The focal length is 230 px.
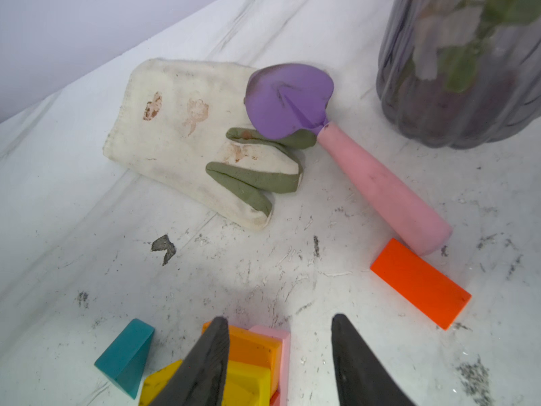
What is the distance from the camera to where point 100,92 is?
332 mm

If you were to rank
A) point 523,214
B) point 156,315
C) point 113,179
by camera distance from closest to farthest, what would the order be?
point 523,214 < point 156,315 < point 113,179

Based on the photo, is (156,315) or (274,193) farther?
(156,315)

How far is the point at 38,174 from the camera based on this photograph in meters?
0.352

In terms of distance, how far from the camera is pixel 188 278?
21.7 centimetres

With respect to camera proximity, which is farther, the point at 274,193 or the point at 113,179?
the point at 113,179

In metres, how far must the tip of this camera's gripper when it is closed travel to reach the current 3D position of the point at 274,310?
0.092

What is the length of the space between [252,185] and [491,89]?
159 millimetres

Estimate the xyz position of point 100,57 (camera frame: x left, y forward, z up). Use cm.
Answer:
(25.7, 34.8, 20.7)

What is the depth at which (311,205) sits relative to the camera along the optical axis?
0.186 m

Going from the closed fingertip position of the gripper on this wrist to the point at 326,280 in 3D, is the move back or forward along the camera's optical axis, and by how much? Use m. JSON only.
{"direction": "forward", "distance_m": 0.076}

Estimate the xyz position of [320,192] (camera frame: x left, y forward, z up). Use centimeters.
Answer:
(-4.1, 18.6, 0.9)

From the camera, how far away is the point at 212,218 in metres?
0.220

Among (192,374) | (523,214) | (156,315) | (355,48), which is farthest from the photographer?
(156,315)

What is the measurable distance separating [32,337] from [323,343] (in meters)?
0.346

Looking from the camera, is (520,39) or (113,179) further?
(113,179)

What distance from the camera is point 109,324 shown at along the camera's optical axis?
0.799 ft

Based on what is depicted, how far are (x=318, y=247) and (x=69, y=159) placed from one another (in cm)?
36.6

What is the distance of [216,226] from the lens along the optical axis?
0.712 feet

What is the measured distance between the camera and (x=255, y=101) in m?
0.203

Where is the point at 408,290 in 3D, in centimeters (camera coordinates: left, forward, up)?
(-8.7, 14.2, -5.1)

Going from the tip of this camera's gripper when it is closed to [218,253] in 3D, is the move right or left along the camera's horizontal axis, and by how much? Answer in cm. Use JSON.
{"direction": "left", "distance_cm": 4.8}

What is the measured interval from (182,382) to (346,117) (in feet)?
0.626

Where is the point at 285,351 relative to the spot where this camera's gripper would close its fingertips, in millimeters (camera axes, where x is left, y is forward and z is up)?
(-9, 69, -50)

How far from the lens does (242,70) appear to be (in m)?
0.234

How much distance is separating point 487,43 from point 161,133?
27.0 cm

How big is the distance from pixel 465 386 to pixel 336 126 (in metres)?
0.168
